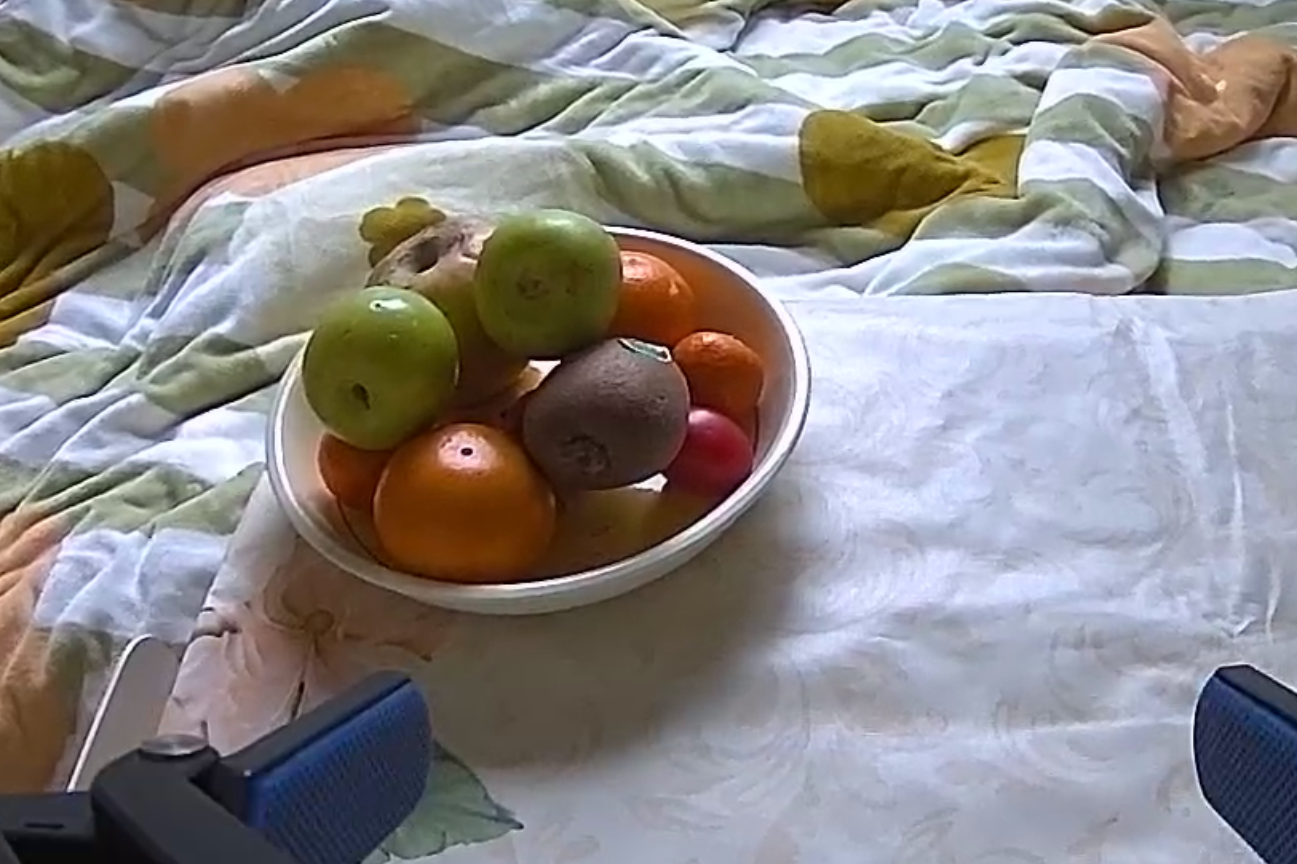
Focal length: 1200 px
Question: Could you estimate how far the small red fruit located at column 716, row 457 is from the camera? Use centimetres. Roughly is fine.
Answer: 39 centimetres

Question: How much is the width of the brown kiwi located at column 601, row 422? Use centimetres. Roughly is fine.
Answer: 5 centimetres

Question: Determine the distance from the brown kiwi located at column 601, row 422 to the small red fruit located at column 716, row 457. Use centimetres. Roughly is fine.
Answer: 5 centimetres

